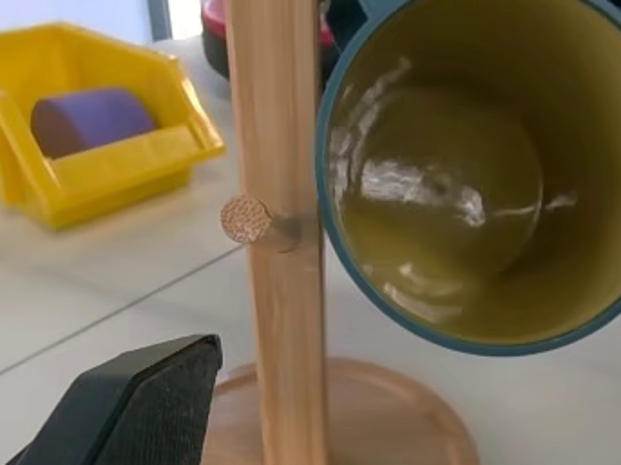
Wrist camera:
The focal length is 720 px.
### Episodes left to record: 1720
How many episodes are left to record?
There are 1720 episodes left to record.

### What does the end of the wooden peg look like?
It is round and tan with a speckled grain.

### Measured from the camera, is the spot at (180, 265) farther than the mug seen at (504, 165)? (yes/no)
yes

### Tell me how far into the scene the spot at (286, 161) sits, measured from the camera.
0.185 metres

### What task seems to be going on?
Handling a mug at a wooden rack

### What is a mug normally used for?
It is used for drinking beverages such as coffee or tea.

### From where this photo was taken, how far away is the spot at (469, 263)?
0.183 metres

